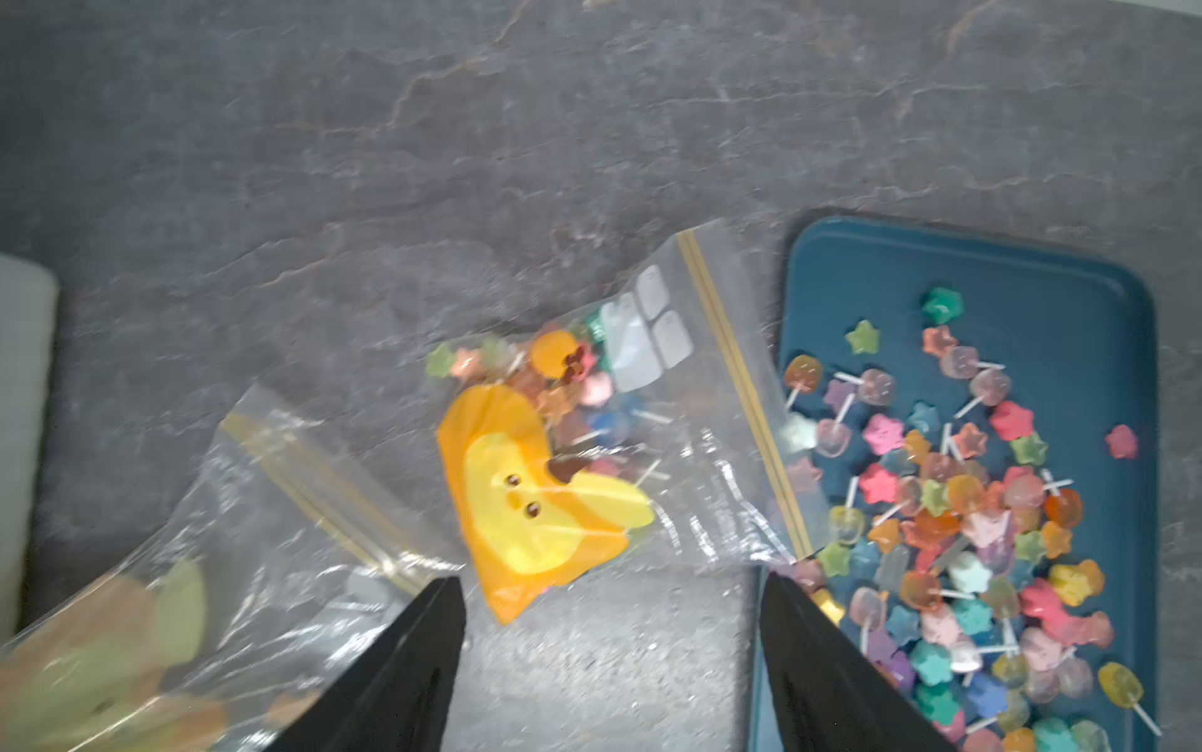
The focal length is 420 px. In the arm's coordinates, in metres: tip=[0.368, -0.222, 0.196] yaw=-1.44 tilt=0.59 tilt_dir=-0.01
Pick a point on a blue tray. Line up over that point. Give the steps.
Blue tray: pixel (1058, 317)
Spot straight below the gripper: (584, 492)
Error right in the picture ≈ 0.346 m
Error up in the picture ≈ 0.104 m
Picture right, in the arm's axes = (cos(yaw), sin(yaw)) = (cos(-1.44), sin(-1.44)) = (0.130, -0.991)
Picture up, in the arm's axes = (-sin(yaw), cos(yaw)) = (0.991, 0.130)
Move = error right × picture right + error up × picture up = 0.346 × (0.130, -0.991) + 0.104 × (0.991, 0.130) = (0.148, -0.329) m
New position = tip + move = (0.368, -0.222) + (0.148, -0.329) = (0.516, -0.551) m
Distance to move = √(0.148² + (-0.329)²) = 0.361 m
Lined up before the move (within 0.02 m)? 0.361 ≥ 0.02, so no
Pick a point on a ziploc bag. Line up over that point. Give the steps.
Ziploc bag: pixel (620, 442)
Spot straight below the gripper: (584, 492)
Error right in the picture ≈ 0.021 m
Error up in the picture ≈ 0.026 m
Picture right, in the arm's axes = (cos(yaw), sin(yaw)) = (cos(-1.44), sin(-1.44)) = (0.130, -0.991)
Picture up, in the arm's axes = (-sin(yaw), cos(yaw)) = (0.991, 0.130)
Move = error right × picture right + error up × picture up = 0.021 × (0.130, -0.991) + 0.026 × (0.991, 0.130) = (0.028, -0.017) m
New position = tip + move = (0.368, -0.222) + (0.028, -0.017) = (0.396, -0.239) m
Distance to move = √(0.028² + (-0.017)²) = 0.033 m
Lined up before the move (within 0.02 m)? 0.033 ≥ 0.02, so no
